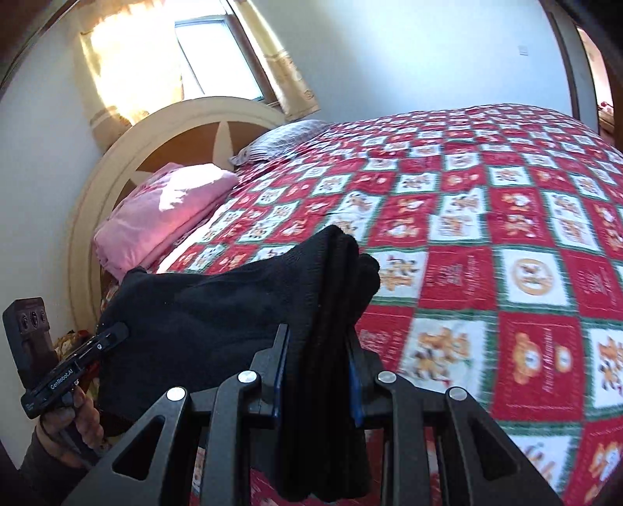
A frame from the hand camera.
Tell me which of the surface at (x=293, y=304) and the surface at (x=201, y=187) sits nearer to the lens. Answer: the surface at (x=293, y=304)
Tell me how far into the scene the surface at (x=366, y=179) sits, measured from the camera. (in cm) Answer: 47.2 centimeters
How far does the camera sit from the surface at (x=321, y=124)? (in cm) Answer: 125.3 centimeters
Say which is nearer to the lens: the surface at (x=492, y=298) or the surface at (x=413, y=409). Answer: the surface at (x=413, y=409)
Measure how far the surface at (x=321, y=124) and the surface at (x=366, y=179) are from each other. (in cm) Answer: 103.5 centimeters
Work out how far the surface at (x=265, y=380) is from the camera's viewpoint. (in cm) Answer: 7.5 centimeters
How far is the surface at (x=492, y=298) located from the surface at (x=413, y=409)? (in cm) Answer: 18.6 centimeters
